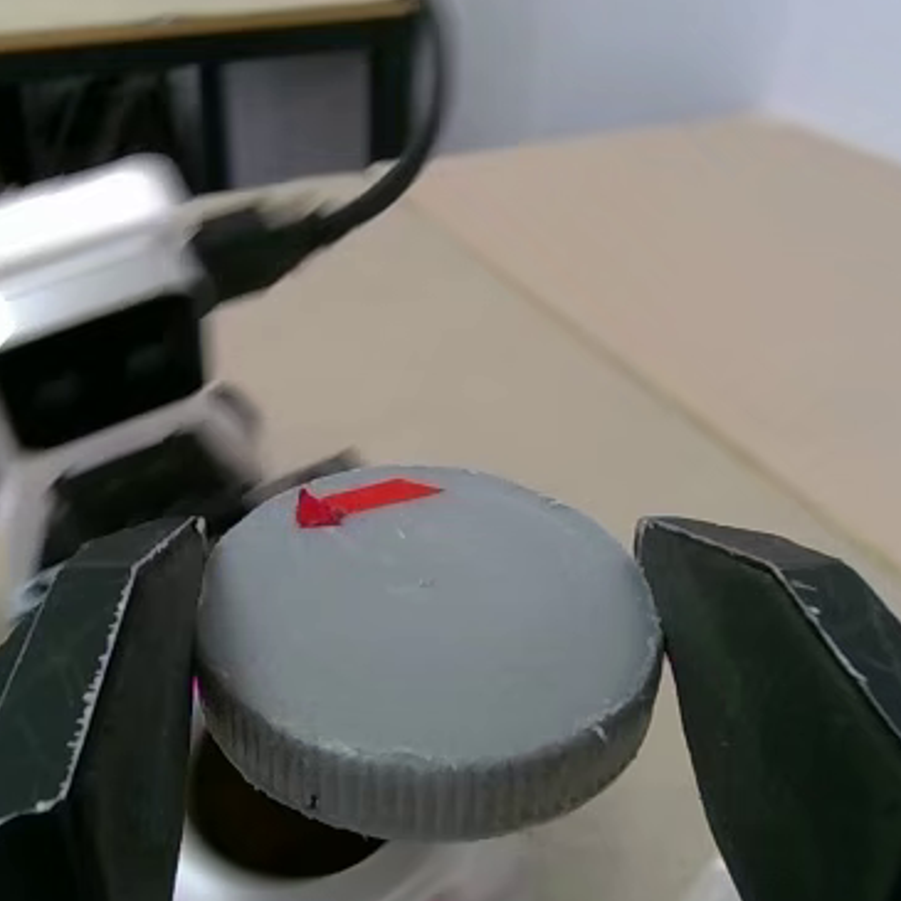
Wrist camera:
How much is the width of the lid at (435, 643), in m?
roughly 0.044 m
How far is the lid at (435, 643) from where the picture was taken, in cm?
roughly 9.4 cm
